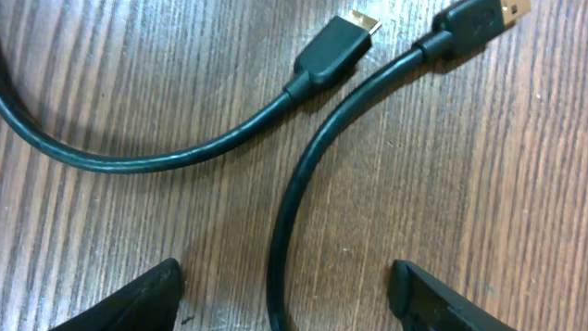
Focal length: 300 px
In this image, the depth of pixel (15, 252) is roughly 9.9 cm.
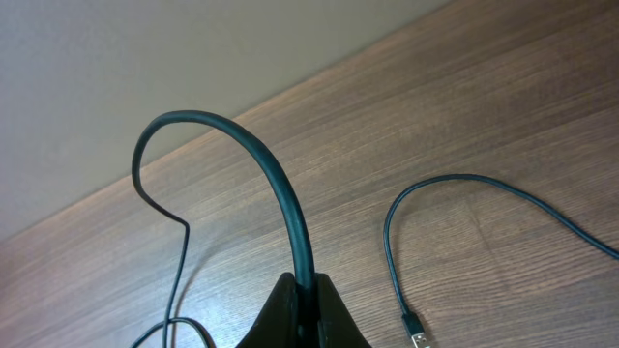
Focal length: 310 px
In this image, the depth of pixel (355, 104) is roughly 44.5 cm.
